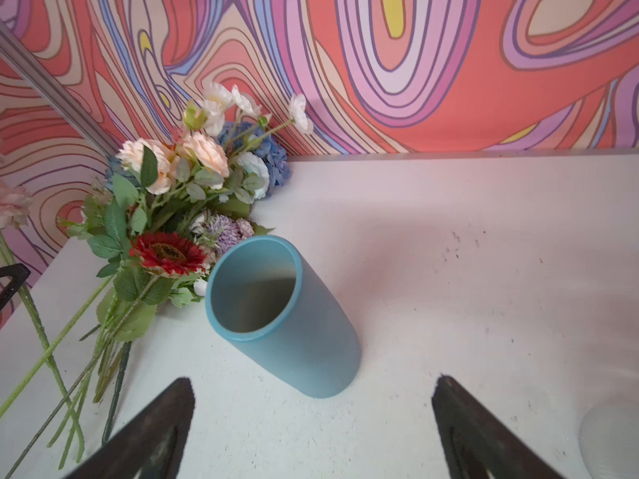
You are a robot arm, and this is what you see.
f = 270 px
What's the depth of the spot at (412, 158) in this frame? The depth is 20 in.
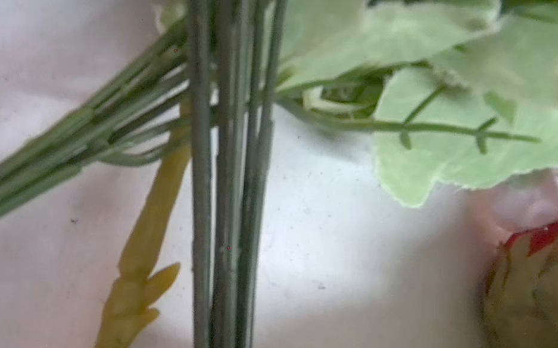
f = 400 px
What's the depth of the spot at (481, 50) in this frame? The depth is 3 in.
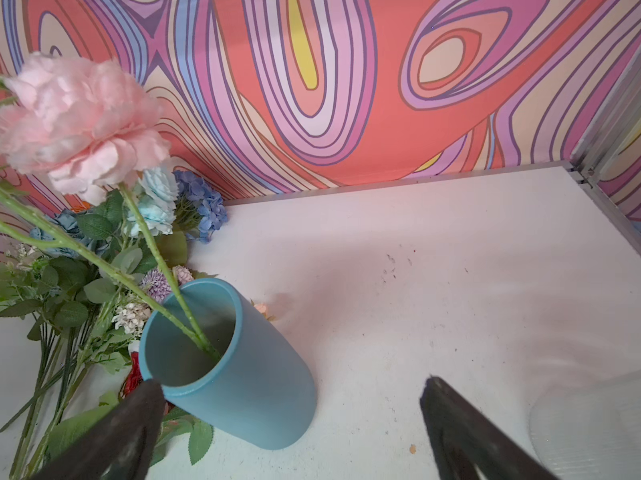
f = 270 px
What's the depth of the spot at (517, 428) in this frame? The depth is 12 in.
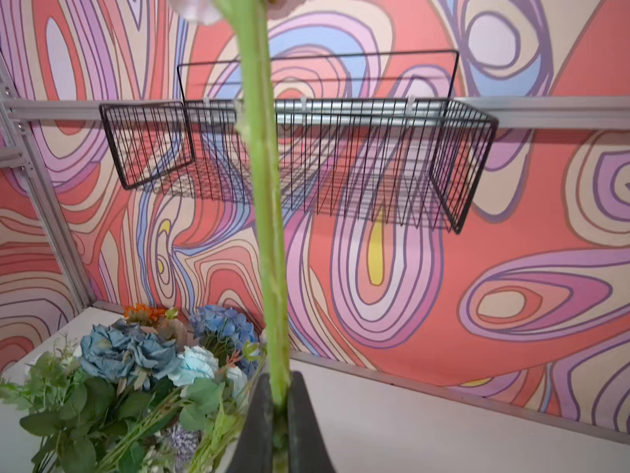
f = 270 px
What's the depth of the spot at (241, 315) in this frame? The depth is 20 in.
